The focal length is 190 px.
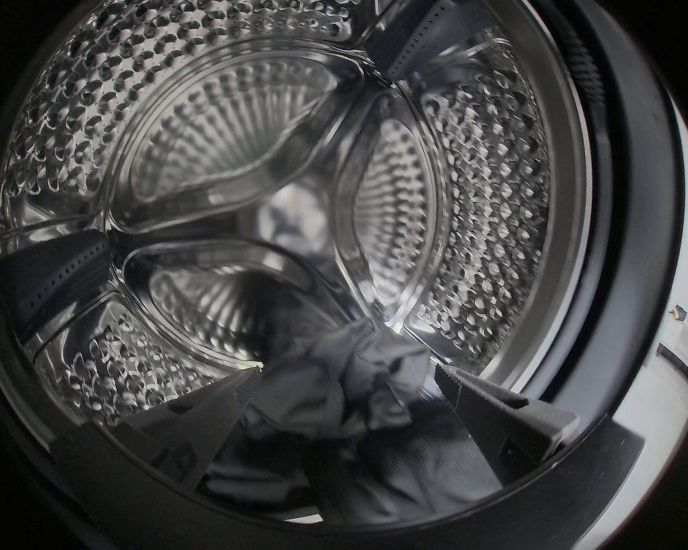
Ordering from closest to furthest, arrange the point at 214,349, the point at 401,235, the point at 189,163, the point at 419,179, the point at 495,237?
the point at 189,163
the point at 495,237
the point at 214,349
the point at 419,179
the point at 401,235

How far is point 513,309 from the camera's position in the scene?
0.567 feet

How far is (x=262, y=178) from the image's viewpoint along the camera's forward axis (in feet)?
0.56

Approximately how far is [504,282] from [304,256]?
25.5cm

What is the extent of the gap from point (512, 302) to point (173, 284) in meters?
0.43

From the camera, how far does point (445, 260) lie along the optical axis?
0.936ft

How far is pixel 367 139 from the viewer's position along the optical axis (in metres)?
0.20

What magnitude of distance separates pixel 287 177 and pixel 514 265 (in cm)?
28.5

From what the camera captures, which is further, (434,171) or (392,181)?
(392,181)

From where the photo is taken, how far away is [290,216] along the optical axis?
19.5 cm

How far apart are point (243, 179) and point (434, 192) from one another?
0.28 meters

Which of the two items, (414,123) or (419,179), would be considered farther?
(419,179)

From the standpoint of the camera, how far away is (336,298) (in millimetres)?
258

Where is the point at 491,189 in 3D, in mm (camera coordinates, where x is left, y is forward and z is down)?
(-192, 189, -110)

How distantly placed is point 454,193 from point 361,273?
0.629ft

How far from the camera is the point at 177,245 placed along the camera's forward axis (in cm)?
17.2

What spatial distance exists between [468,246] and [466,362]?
165mm

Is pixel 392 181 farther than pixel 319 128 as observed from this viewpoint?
Yes

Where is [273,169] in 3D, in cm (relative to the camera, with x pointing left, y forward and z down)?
(7.2, 17.1, -10.9)

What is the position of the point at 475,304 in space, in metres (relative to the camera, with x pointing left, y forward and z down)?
(-0.181, 0.222, 0.042)

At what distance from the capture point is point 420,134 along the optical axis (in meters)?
0.23

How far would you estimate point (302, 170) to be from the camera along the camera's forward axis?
179 millimetres

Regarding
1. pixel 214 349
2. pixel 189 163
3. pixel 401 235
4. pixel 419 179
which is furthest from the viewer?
pixel 401 235
